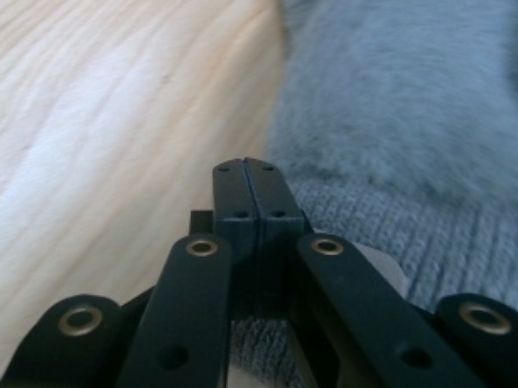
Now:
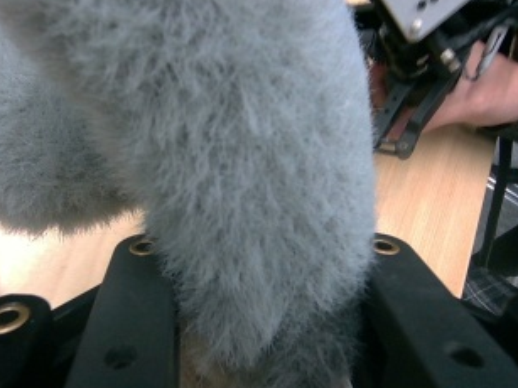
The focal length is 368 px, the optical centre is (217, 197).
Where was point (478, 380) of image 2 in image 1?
on the gripper
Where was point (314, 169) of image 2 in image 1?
moved
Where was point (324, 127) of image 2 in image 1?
moved
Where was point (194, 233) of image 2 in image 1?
moved
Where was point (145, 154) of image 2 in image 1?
moved
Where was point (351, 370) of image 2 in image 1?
moved
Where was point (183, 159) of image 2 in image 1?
moved
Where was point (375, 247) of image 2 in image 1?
on the gripper
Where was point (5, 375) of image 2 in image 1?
on the gripper
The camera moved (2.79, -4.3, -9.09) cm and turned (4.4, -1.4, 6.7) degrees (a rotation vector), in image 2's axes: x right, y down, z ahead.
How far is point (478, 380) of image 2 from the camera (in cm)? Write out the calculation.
In image 1: it moves with the camera, so can't triangulate
Depth ≈ 4.7 cm
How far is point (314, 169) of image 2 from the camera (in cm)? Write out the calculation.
In image 1: it moved, so can't triangulate
Depth ≈ 6.5 cm
